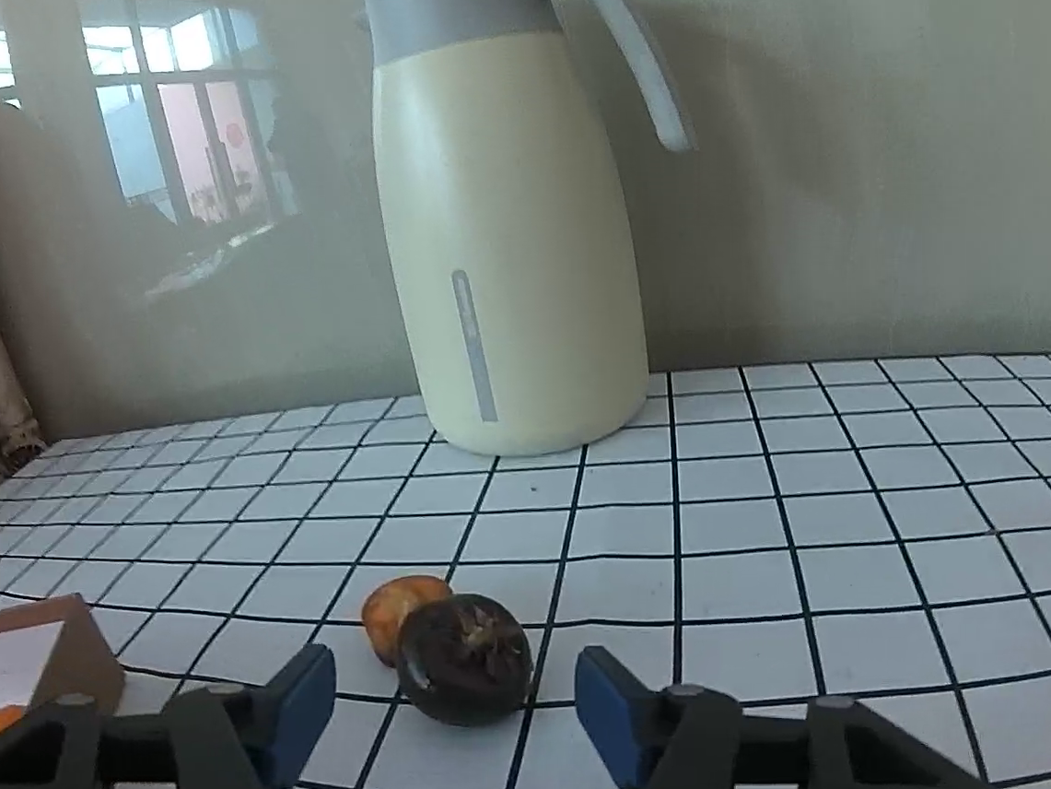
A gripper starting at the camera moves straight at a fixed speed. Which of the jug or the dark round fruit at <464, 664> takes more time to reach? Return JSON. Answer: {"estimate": "the jug"}
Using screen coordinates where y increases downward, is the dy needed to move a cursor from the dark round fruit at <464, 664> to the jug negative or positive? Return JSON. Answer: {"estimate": "negative"}
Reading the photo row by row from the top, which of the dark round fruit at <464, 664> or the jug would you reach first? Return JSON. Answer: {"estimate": "the jug"}
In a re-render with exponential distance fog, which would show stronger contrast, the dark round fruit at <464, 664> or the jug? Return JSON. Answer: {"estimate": "the dark round fruit"}
